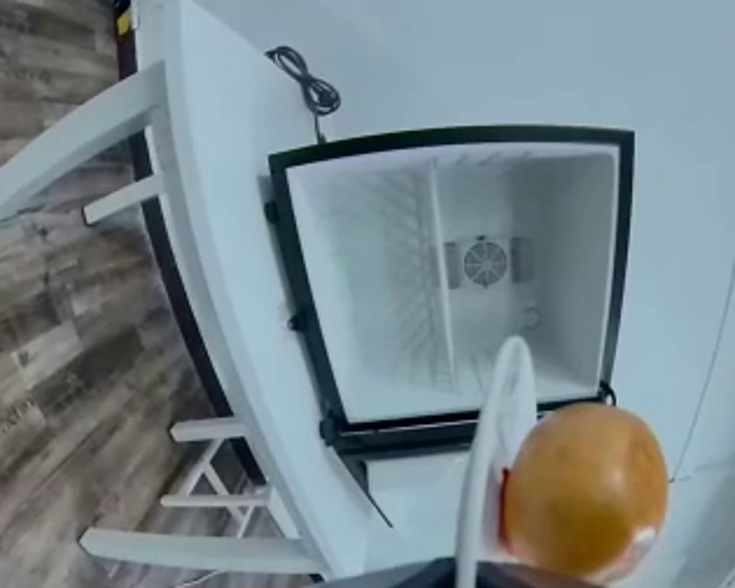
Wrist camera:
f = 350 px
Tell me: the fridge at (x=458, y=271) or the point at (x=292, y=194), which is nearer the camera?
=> point at (x=292, y=194)
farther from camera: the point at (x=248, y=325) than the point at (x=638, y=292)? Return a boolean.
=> false
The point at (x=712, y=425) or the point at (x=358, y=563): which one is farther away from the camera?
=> point at (x=712, y=425)
